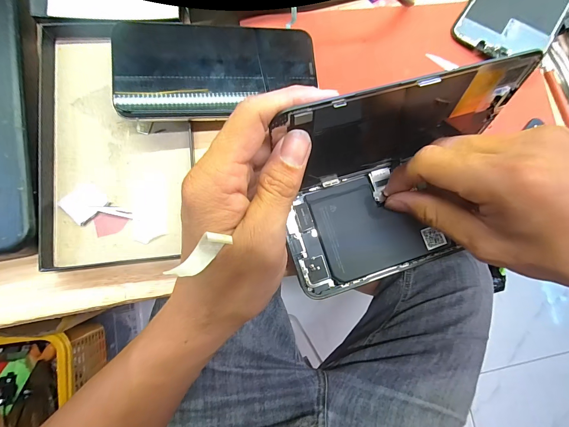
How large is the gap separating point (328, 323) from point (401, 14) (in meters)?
0.84

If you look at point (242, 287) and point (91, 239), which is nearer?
point (242, 287)

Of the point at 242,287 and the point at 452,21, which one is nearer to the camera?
the point at 242,287

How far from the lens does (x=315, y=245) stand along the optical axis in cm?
20.6

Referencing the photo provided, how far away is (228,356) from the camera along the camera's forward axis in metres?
0.32

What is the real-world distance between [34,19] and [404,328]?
1.678 ft

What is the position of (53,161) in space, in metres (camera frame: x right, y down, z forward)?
(-0.160, -0.036, 0.202)

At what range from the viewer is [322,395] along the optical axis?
0.35 m

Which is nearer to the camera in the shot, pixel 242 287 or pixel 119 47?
pixel 242 287

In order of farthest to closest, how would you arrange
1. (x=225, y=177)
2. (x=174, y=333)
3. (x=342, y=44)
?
(x=342, y=44) → (x=174, y=333) → (x=225, y=177)

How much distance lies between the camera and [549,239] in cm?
13.7

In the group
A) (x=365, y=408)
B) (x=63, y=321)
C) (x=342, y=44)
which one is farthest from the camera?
(x=63, y=321)

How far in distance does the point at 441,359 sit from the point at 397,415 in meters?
0.09

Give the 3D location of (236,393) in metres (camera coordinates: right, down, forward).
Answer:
(-0.053, 0.200, 0.323)

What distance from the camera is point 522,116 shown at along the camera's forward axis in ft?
0.79

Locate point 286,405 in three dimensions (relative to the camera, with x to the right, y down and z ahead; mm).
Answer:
(2, 224, 341)

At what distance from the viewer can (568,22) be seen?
0.793ft

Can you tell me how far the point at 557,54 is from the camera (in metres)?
0.25

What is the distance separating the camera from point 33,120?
7.60 inches

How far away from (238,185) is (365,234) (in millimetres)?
109

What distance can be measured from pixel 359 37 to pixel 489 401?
3.814ft

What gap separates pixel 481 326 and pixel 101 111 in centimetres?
52.0

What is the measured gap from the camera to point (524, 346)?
3.010ft
